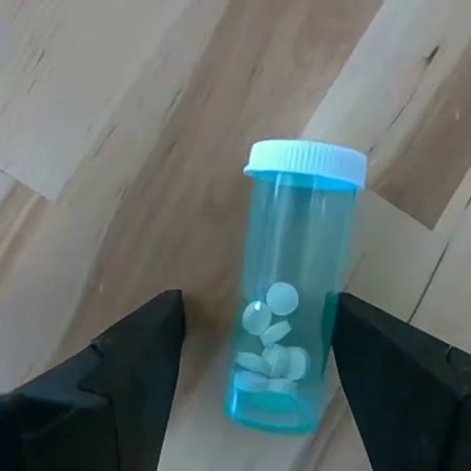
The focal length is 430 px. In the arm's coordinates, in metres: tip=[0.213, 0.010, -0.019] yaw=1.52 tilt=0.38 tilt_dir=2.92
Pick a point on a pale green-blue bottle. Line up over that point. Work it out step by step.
Pale green-blue bottle: pixel (285, 308)
Going straight down, the gripper lands at: (264, 312)
Error right in the picture ≈ 0.004 m
Error up in the picture ≈ 0.002 m
Picture right, in the arm's axes = (cos(yaw), sin(yaw)) = (cos(1.52), sin(1.52)) = (0.051, 0.999)
Picture up, in the arm's axes = (-sin(yaw), cos(yaw)) = (-0.999, 0.051)
Move = error right · picture right + error up · picture up = 0.004 · (0.051, 0.999) + 0.002 · (-0.999, 0.051) = (-0.002, 0.004) m
Target = tip + move = (0.213, 0.010) + (-0.002, 0.004) = (0.211, 0.014) m
Distance to move = √((-0.002)² + 0.004²) = 0.004 m
Lined up before the move (within 0.02 m)? 0.004 < 0.02, so yes
